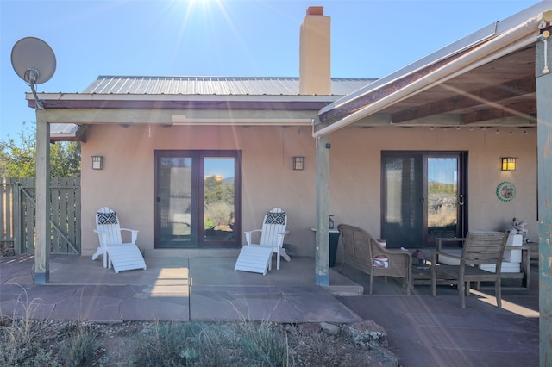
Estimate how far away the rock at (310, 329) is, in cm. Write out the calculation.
Endpoints: (297, 328), (320, 328)
Real size ≈ 23.4 cm
Size in the image = 320 - 297 = 23 px
Focal length ≈ 360 px
Distance from the camera = focal length × real size / size in the image = 360 × 23.4 / 23 = 366.3 cm
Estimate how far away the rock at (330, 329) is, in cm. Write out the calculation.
Endpoints: (319, 325), (340, 331)
Real size ≈ 22.2 cm
Size in the image = √((340 - 319)² + (331 - 325)²) = 22 px
Distance from the camera = focal length × real size / size in the image = 360 × 22.2 / 22 = 363.3 cm
